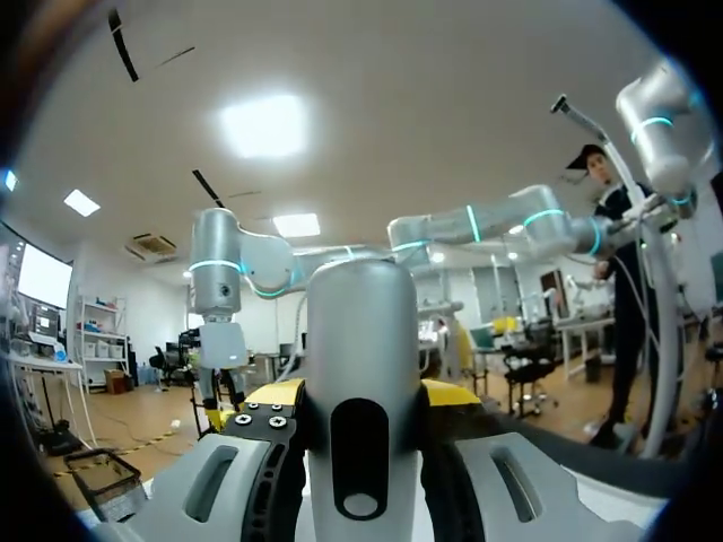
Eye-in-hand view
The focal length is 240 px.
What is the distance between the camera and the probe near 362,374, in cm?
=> Looks like 8.2 cm.
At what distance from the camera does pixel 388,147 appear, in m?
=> I'd say 2.039 m.
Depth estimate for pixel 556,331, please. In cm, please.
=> 273.0 cm.
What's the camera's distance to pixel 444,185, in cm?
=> That's 269.0 cm.
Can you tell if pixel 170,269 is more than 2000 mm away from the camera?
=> yep
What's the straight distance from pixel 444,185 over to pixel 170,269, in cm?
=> 522.6 cm
